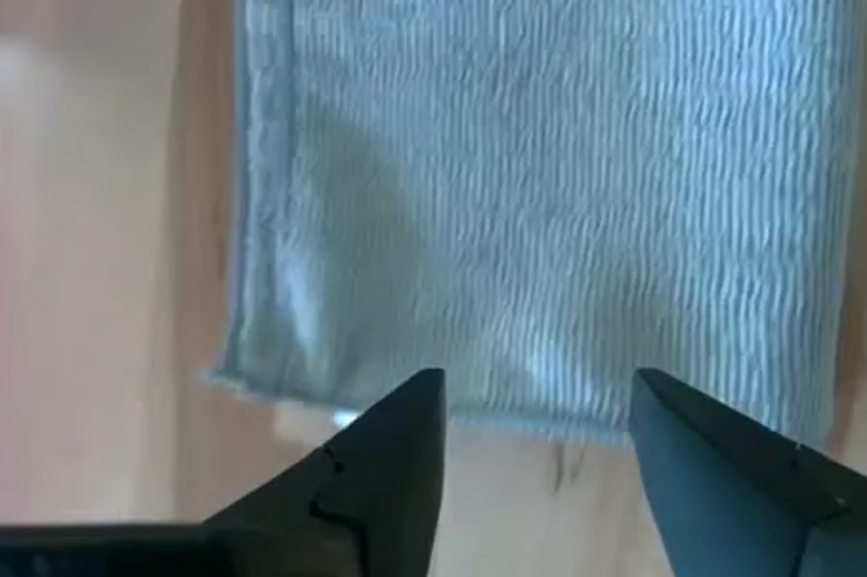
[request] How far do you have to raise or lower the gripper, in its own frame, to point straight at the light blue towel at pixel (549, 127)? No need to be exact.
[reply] The gripper should go 0.04 m up.
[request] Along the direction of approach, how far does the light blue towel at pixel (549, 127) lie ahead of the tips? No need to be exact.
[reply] Something like 0.07 m.
